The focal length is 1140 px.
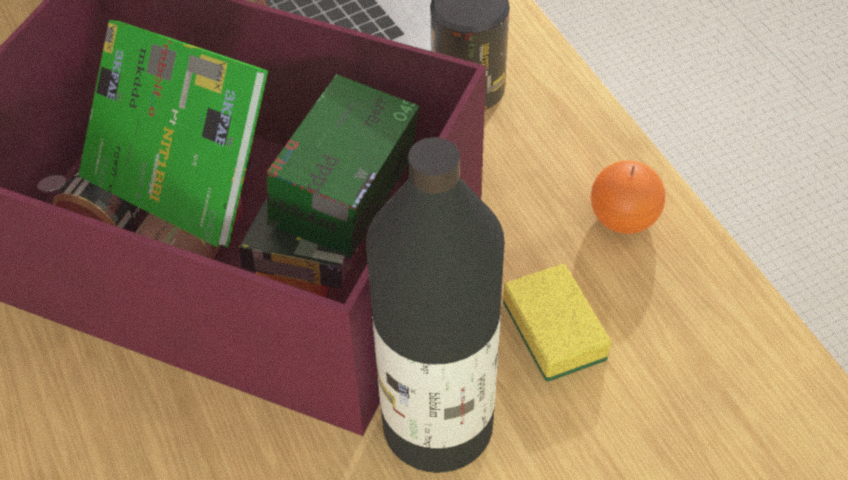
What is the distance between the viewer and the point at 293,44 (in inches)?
38.55

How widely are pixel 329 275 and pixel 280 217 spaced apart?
0.197ft

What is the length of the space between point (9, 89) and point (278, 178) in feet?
0.88

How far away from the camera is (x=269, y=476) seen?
87.9 cm

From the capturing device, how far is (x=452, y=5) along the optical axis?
1053 millimetres

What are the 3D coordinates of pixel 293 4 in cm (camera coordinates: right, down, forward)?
(-13.8, -24.9, 120.7)

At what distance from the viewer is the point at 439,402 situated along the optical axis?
0.80m

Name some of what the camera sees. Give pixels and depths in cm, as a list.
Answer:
- book (172, 129): 89.0 cm
- can (474, 37): 104.0 cm

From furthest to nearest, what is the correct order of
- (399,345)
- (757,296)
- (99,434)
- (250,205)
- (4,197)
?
(250,205)
(757,296)
(99,434)
(4,197)
(399,345)

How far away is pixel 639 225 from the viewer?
99.1cm

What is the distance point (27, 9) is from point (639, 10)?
1.23m

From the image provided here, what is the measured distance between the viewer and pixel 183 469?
0.88 metres

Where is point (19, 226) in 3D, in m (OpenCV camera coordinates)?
(-0.307, -0.010, 0.865)

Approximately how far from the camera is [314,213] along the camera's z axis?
878 millimetres

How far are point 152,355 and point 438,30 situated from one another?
39.0 centimetres

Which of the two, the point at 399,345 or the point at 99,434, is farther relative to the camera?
the point at 99,434

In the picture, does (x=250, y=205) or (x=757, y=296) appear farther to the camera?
(x=250, y=205)

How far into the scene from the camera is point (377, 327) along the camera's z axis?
0.77 meters
